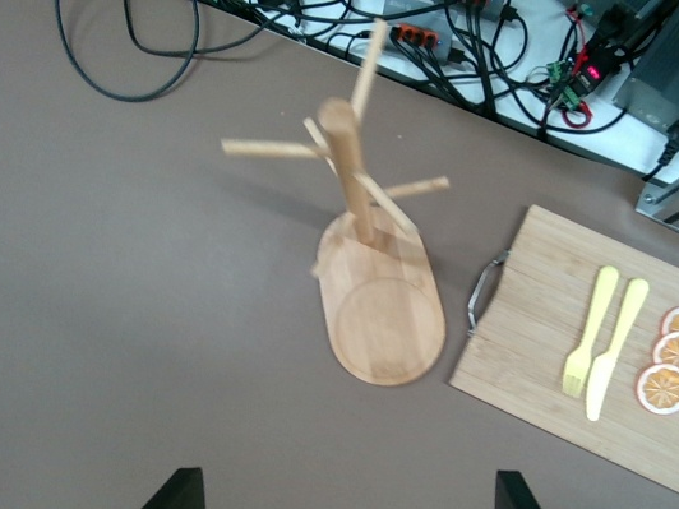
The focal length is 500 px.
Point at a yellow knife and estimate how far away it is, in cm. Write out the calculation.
Location: (601, 370)
Edge pixels: (585, 415), (640, 278)
Apparent size = sqrt((640 - 585)^2 + (415 - 278)^2) = 148 px
Physical size ≈ 17.0 cm
Depth = focal length * physical size / apparent size = 500 * 17.0 / 148 = 57.4 cm
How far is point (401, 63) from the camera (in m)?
0.644
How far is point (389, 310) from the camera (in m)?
0.587
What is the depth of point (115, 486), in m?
0.584
